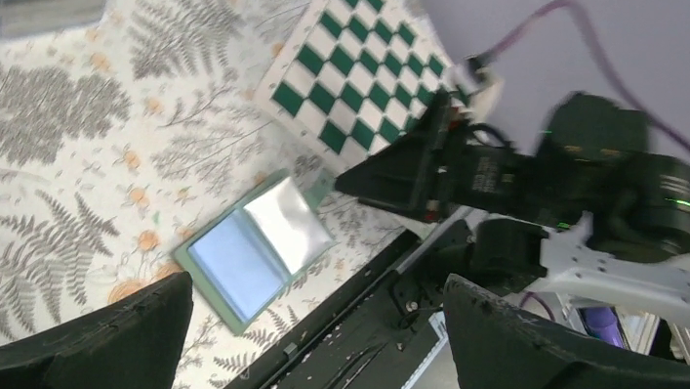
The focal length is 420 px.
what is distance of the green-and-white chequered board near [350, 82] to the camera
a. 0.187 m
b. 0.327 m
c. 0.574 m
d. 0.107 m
c

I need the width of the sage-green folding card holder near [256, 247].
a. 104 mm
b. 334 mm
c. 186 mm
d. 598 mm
a

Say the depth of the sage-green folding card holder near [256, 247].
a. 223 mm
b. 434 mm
b

